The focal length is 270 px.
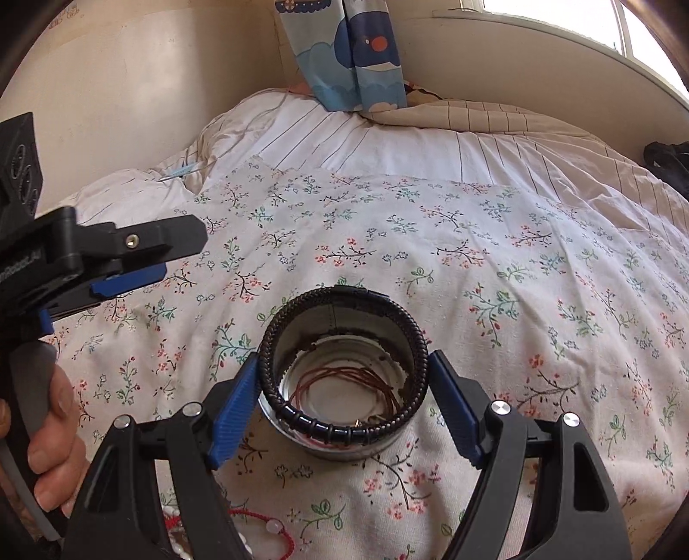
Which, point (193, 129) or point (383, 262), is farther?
point (193, 129)

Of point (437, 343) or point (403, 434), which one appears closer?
point (403, 434)

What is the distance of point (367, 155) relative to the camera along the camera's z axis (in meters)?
0.517

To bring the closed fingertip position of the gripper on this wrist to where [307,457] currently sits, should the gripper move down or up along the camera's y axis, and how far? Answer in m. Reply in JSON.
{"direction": "down", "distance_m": 0.070}

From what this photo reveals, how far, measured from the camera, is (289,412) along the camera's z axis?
93 mm

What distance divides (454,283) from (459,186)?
0.242 meters

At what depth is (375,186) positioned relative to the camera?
0.392 metres

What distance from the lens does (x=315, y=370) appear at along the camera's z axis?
0.163 meters

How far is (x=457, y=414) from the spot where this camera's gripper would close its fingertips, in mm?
64

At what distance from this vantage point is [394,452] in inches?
5.64

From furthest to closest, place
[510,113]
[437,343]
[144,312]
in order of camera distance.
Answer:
[510,113] > [144,312] > [437,343]

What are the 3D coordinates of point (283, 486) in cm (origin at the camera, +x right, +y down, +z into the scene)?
(-3.9, 12.2, 12.7)

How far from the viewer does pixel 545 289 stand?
7.19 inches

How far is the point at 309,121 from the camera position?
23.33 inches

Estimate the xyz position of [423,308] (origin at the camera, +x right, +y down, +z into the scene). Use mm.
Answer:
(61, 16, 205)

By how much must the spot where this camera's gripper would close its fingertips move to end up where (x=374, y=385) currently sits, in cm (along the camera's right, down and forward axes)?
(1.7, 2.5, 3.1)

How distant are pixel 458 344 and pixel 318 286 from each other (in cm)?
13.1

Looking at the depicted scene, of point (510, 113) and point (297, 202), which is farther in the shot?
point (510, 113)

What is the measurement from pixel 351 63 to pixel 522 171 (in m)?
0.592

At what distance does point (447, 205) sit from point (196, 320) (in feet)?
1.105

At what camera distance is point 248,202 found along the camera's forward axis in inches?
17.30

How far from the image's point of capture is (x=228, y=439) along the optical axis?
2.67 inches

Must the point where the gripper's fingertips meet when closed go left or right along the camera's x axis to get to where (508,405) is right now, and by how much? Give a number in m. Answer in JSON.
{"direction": "right", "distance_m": 0.051}

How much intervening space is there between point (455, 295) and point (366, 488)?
0.156 meters

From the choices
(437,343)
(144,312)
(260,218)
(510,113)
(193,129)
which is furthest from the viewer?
(193,129)

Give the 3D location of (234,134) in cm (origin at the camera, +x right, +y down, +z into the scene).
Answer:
(-27.8, -38.4, 53.4)

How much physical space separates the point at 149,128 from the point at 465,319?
872 mm
